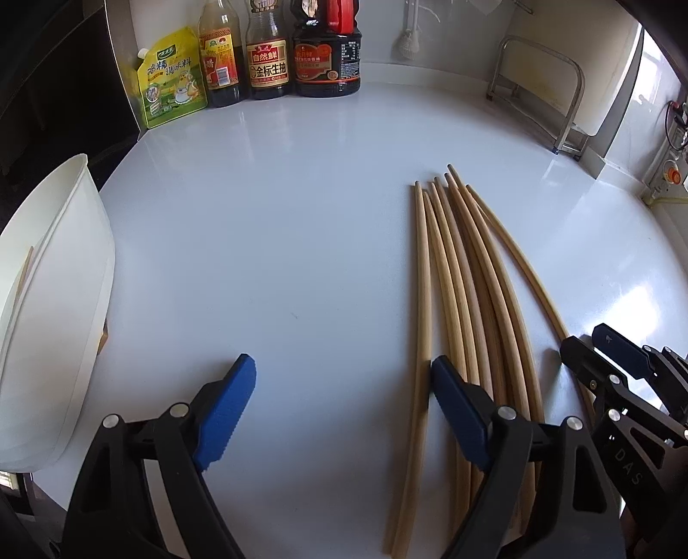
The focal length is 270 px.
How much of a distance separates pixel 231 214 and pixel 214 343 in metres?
0.098

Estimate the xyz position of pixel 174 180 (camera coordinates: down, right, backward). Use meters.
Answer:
(-0.107, -0.168, -0.206)

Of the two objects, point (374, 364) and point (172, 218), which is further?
point (172, 218)

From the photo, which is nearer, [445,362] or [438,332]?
[445,362]

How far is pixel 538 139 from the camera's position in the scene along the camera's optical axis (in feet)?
0.956

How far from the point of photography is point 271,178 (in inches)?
7.73

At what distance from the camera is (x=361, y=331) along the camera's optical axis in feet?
0.428

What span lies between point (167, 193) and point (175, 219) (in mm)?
49

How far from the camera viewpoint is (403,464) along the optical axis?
9.7 cm

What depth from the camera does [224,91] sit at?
290 mm

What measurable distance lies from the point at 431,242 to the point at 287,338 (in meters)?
0.105

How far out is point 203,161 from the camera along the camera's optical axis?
0.722 ft

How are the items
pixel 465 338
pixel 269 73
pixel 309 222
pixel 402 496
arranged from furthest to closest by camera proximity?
pixel 269 73, pixel 309 222, pixel 465 338, pixel 402 496

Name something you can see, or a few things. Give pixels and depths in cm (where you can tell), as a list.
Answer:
- yellow seasoning pouch (172, 78)
- white holder (52, 301)
- white countertop (280, 241): 16.1 cm
- metal rack (542, 90)

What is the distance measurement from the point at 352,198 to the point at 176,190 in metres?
0.165

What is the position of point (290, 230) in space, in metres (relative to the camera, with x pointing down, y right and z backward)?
(-0.038, -0.034, -0.165)

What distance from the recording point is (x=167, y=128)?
0.295 m

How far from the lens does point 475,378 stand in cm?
11.2
